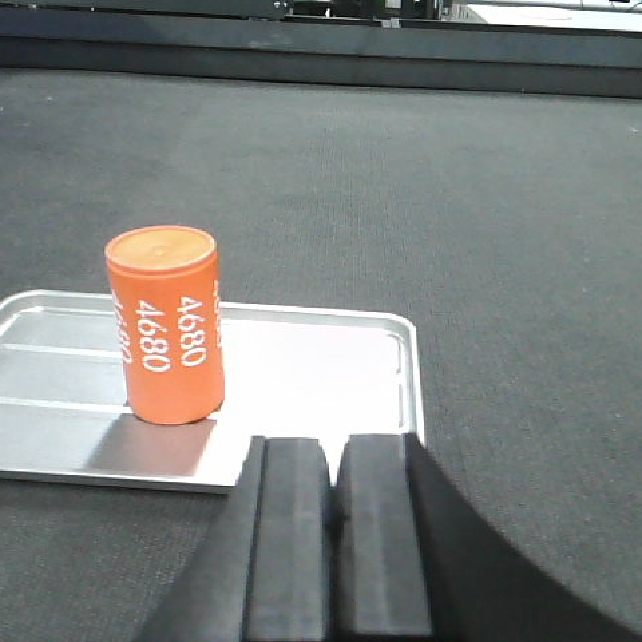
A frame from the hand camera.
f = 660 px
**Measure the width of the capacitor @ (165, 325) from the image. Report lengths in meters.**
0.044 m.

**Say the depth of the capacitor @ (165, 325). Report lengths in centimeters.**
27.9 cm.

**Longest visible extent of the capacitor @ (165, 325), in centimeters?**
9.0 cm.

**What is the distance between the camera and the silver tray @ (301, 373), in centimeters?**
34.0 cm.

